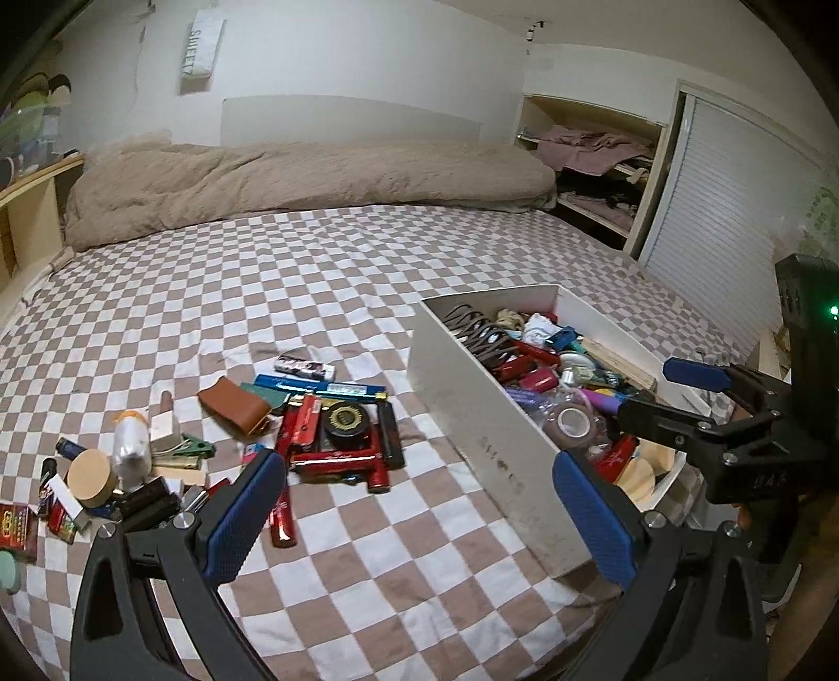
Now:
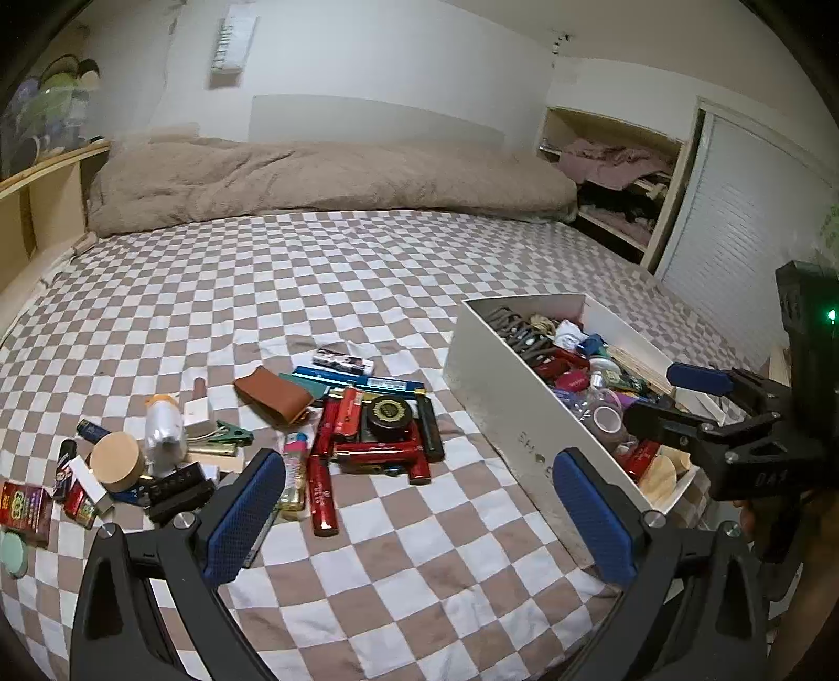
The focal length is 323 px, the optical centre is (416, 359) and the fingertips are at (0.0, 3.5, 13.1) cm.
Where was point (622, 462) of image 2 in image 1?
[592, 467]
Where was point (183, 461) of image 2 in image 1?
[149, 475]
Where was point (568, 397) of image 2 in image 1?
[532, 398]
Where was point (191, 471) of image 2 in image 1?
[156, 486]
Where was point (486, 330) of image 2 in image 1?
[441, 331]
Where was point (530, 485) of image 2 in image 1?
[496, 491]
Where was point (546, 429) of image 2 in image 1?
[506, 434]
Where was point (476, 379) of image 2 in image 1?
[436, 381]
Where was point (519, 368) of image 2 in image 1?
[474, 370]
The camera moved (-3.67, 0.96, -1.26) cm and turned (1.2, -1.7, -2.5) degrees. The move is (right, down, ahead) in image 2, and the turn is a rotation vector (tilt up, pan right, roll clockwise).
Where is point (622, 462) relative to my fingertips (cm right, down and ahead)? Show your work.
Same point in image 1: (592, 467)
Lens distortion: too large to triangulate
Depth by eye ≈ 24.5 cm
Right of the camera ≈ 19.1 cm
Down from the camera ≈ 9.5 cm
Offset = (right, down, depth) - fingertips = (19.1, 9.5, 24.5) - (0.0, 3.5, 13.1) = (19.1, 6.0, 11.4) cm
Between the fingers? no
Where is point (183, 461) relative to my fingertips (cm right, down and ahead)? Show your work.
Same point in image 1: (149, 475)
Lens distortion: too large to triangulate
Depth by eye ≈ 24.0 cm
Right of the camera ≈ -22.5 cm
Down from the camera ≈ 9.8 cm
Offset = (right, down, depth) - fingertips = (-22.5, 9.8, 24.0) - (0.0, 3.5, 13.1) = (-22.5, 6.3, 10.9) cm
Between the fingers? no
